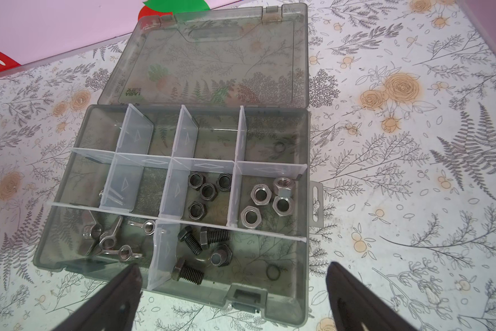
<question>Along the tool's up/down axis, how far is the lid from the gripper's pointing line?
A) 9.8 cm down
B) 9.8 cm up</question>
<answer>B</answer>
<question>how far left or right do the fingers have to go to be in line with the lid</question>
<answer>1.8 cm to the left</answer>
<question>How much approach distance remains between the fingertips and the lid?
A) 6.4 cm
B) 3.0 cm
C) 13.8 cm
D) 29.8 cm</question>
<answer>D</answer>
